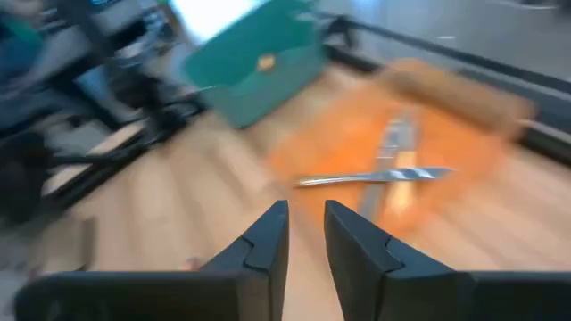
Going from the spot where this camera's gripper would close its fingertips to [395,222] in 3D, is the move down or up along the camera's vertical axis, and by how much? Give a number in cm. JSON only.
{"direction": "down", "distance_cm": 5.0}

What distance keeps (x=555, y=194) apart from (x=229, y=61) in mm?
588

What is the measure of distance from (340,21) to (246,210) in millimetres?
448

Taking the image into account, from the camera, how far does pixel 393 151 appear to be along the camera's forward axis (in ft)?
1.32

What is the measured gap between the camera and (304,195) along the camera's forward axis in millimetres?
419

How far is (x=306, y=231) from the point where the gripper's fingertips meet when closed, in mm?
285

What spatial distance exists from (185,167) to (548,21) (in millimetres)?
2059

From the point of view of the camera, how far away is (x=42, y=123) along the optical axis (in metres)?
0.30

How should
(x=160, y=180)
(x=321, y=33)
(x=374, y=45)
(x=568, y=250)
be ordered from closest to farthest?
(x=568, y=250) → (x=321, y=33) → (x=160, y=180) → (x=374, y=45)

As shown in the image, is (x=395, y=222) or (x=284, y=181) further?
(x=284, y=181)

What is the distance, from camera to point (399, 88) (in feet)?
1.48

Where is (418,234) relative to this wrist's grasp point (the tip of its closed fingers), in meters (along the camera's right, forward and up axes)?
(0.143, 0.217, -0.065)

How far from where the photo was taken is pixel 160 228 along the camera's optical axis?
0.49 meters

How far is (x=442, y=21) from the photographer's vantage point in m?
1.91

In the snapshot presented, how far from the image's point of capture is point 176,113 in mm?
654

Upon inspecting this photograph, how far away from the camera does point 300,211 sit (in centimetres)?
40.6

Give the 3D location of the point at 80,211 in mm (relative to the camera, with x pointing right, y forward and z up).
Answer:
(-434, 615, -108)

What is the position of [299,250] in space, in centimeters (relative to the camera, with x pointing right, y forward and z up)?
(2.1, 37.1, -11.3)

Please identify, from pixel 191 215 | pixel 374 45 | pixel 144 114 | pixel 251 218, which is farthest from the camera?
pixel 374 45

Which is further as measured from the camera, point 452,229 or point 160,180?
point 160,180

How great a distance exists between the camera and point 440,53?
5.712ft

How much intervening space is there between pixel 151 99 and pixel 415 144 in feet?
1.71

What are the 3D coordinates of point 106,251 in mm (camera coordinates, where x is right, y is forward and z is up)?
(-312, 508, -158)

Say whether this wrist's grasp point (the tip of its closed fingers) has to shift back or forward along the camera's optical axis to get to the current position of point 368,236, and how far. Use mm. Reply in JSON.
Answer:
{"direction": "back", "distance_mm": 34}

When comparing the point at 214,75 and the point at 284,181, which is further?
the point at 214,75

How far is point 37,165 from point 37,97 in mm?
72

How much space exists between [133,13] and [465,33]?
1.83 metres
